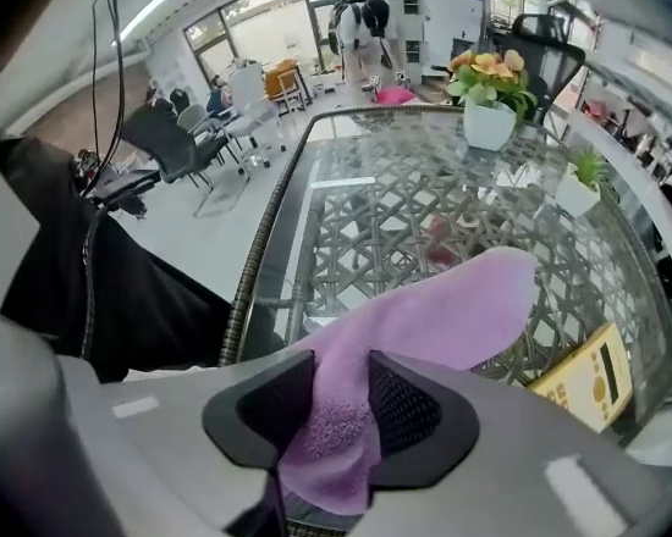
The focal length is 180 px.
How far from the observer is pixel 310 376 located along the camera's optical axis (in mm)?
98

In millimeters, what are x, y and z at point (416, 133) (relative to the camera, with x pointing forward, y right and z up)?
(253, 135, 230)

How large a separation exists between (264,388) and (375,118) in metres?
0.43

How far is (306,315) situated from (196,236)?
1.76 meters

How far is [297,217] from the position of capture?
194mm

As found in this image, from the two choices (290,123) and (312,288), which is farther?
(290,123)

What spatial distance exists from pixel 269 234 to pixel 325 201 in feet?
0.24

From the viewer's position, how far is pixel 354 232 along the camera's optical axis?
0.575ft

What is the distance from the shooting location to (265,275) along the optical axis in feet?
0.55

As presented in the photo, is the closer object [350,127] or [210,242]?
[350,127]

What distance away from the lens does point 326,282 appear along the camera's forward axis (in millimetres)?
155

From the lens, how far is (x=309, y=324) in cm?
14.1

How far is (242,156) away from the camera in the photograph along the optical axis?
176.4 centimetres

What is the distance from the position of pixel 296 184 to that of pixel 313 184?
2.3 centimetres

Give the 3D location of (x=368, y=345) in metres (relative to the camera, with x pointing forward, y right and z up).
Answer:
(0.104, 0.019, -0.046)

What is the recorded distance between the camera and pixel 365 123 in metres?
0.29

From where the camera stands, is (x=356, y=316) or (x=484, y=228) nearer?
(x=356, y=316)

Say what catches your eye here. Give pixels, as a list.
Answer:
- calculator (588, 378)
- cloth (441, 311)
